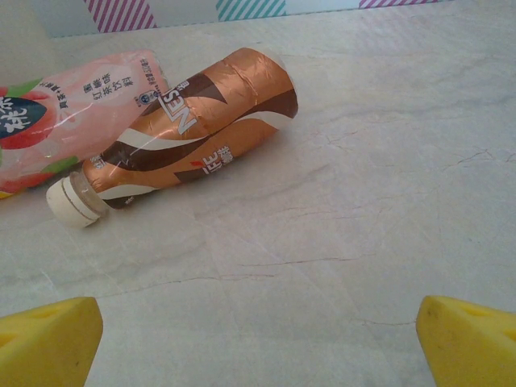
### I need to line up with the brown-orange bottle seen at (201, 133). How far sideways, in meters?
0.033 to the left

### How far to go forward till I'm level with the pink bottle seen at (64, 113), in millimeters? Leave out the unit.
142

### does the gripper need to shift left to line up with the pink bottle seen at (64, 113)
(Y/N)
Y

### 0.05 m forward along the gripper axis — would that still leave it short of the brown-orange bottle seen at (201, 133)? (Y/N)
Y

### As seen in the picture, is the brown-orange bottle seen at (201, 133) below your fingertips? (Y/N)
N

